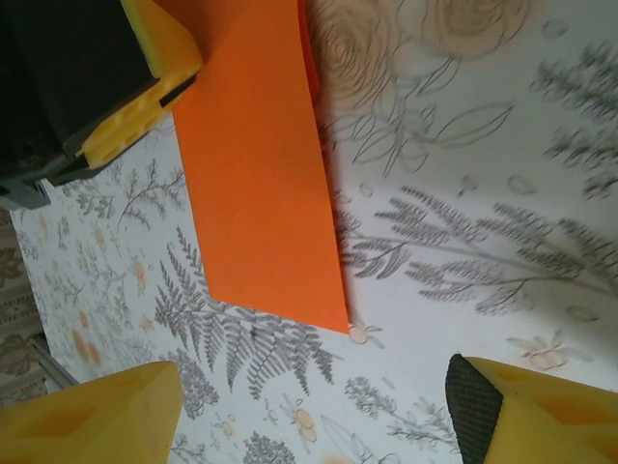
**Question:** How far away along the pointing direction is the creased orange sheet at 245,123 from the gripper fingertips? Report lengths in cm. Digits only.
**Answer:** 8.9

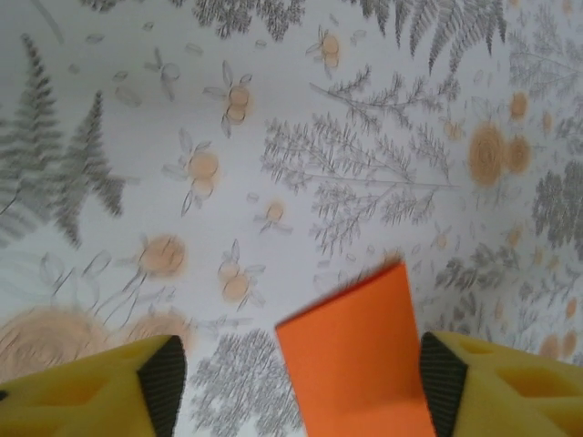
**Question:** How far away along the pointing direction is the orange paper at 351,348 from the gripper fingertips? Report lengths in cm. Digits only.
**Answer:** 9.1

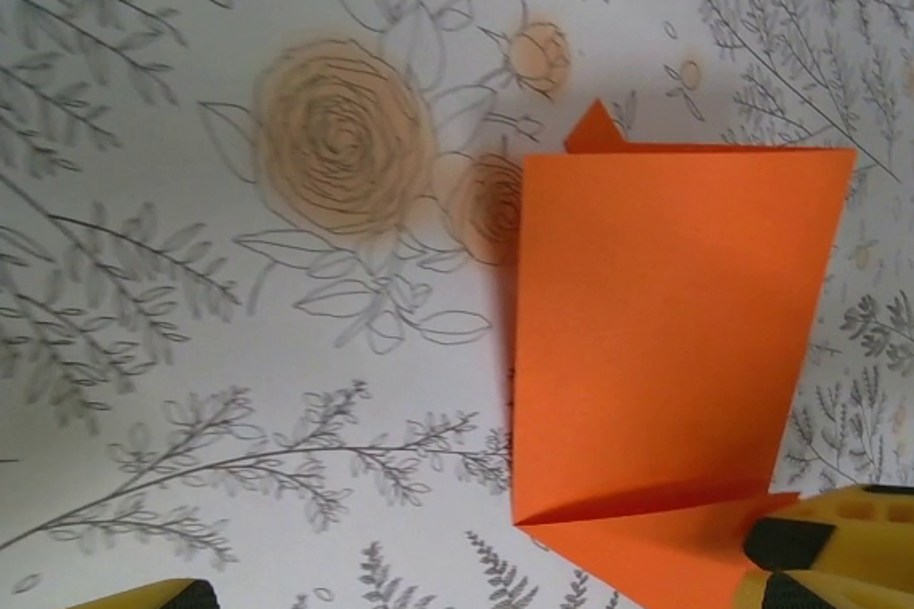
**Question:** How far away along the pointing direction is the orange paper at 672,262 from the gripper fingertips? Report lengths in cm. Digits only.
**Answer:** 8.8

